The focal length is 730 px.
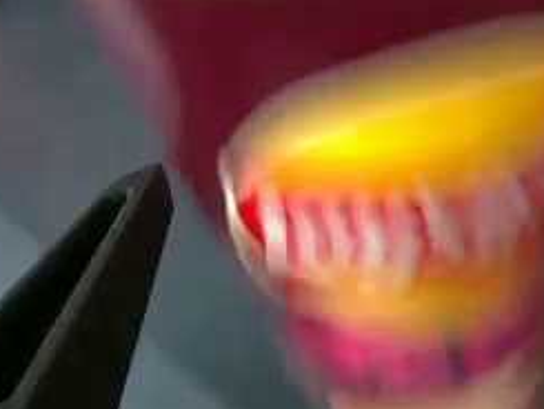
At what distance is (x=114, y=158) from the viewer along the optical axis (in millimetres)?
336

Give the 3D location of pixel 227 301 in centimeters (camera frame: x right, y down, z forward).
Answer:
(-1.6, 3.6, 28.0)

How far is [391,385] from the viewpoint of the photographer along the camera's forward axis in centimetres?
13.0

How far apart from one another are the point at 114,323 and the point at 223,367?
0.546ft

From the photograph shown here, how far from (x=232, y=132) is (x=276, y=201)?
0.036 ft

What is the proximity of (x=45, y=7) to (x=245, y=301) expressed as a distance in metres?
0.221

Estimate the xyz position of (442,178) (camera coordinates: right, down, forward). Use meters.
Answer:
(0.020, -0.003, 0.085)

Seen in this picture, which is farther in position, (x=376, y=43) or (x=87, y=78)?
(x=87, y=78)

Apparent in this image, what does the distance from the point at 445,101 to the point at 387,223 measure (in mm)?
19

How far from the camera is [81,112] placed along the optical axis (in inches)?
14.16

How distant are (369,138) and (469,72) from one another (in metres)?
0.013

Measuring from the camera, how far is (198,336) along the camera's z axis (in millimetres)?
273

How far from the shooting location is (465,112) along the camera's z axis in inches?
3.12

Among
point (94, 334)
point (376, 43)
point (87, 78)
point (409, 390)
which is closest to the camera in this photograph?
point (376, 43)

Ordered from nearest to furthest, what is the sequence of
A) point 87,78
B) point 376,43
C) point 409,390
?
point 376,43 < point 409,390 < point 87,78

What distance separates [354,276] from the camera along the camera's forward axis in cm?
10.0

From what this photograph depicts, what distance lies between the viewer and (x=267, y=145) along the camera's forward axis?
0.086m

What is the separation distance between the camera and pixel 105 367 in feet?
0.327

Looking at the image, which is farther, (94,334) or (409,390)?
(409,390)

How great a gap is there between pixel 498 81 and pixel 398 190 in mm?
17

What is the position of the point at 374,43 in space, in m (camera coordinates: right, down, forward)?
(0.010, -0.016, 0.074)

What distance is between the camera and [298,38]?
0.242 feet

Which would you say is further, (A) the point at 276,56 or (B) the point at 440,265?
(B) the point at 440,265
